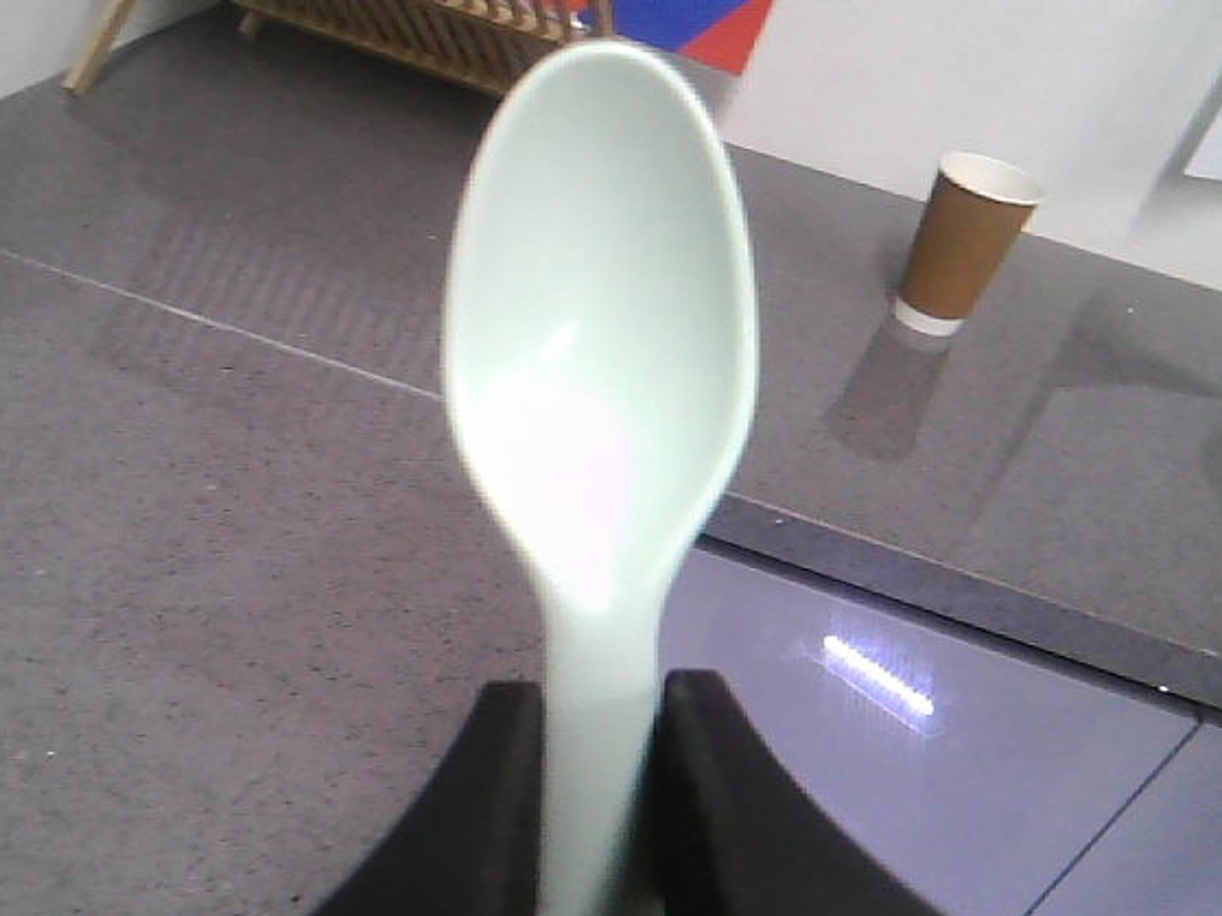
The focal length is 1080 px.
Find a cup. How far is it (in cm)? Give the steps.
Position in the image: (984, 197)
Edges: (936, 335), (998, 160)
Size in the image = √((998 - 936)² + (335 - 160)²) = 186 px
Physical size ≈ 15.2 cm
Depth = focal length · physical size / size in the image = 1080 · 15.2 / 186 = 88.3 cm
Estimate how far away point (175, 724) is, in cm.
49.3
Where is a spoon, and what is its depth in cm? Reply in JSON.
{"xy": [602, 333], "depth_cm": 14.2}
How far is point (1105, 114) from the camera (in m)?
1.07
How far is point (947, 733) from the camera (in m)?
0.78
